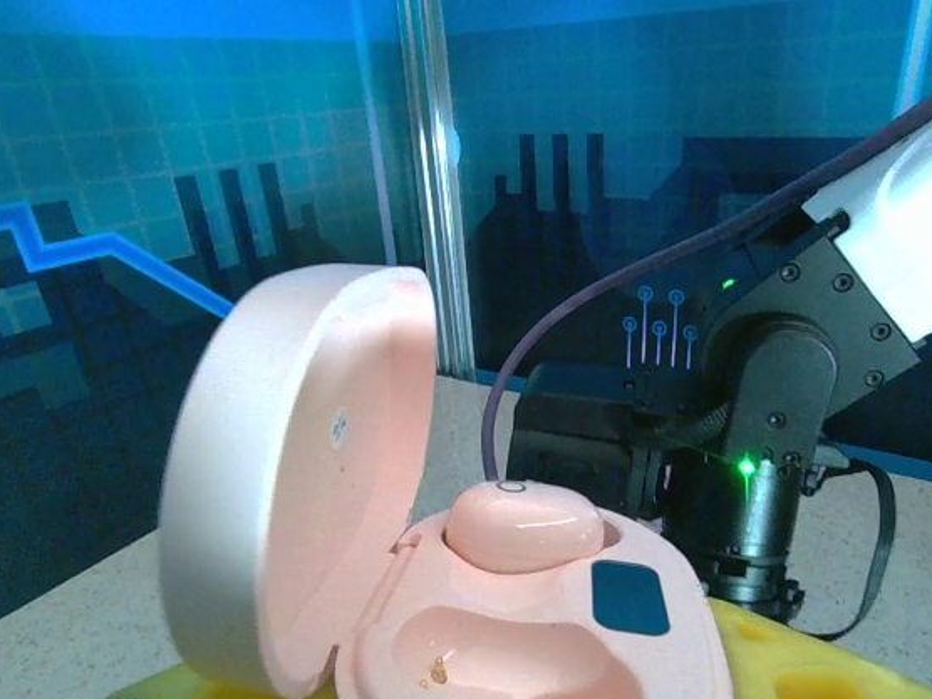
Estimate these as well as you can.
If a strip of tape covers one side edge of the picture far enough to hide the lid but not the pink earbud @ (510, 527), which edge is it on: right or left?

left

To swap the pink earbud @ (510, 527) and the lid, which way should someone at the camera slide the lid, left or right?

right

